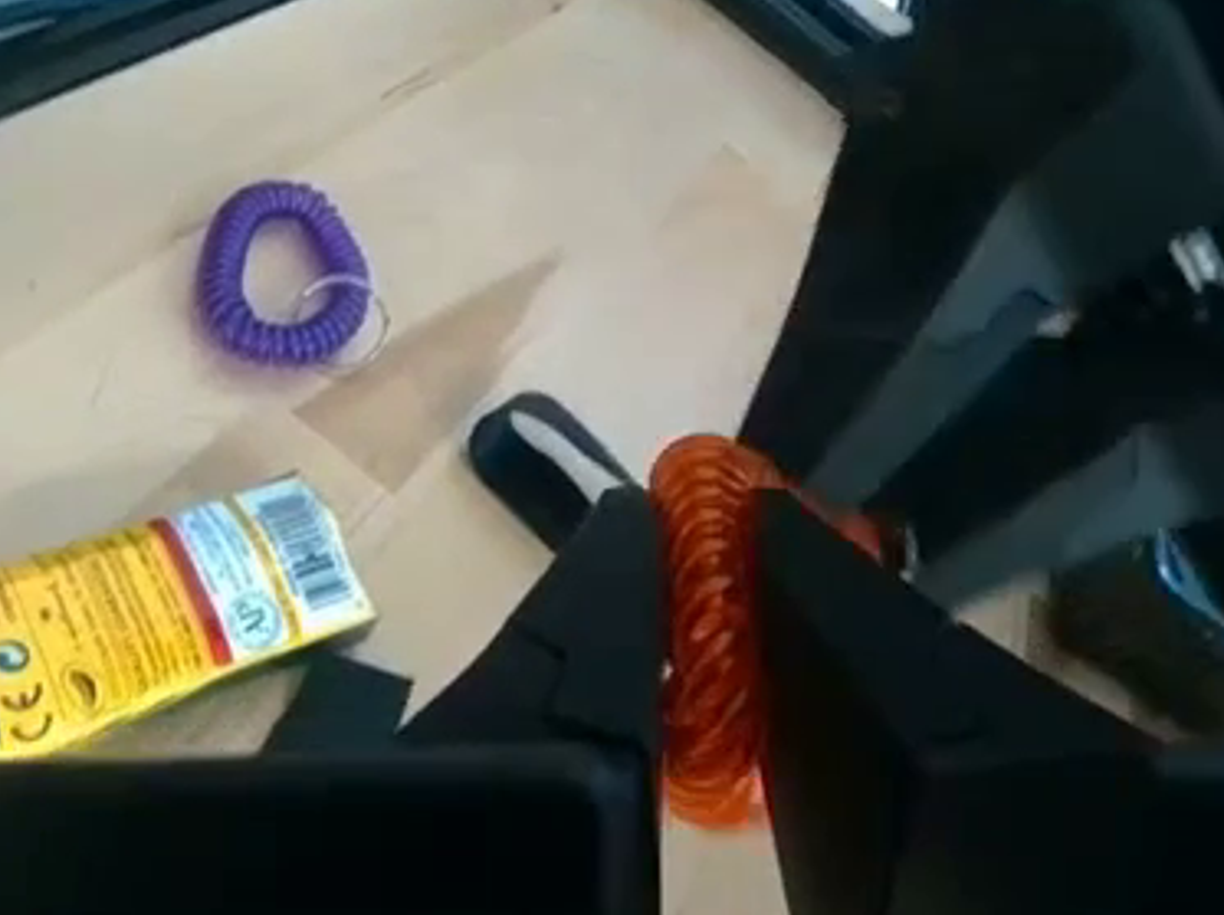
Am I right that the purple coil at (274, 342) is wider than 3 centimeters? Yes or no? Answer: yes
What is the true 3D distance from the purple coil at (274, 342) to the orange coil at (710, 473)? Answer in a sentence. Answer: The 3D distance between the purple coil at (274, 342) and the orange coil at (710, 473) comes to 17.0 centimeters.
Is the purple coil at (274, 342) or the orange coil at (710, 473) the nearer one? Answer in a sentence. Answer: Between the purple coil at (274, 342) and the orange coil at (710, 473), the one more in the foreground is the orange coil.
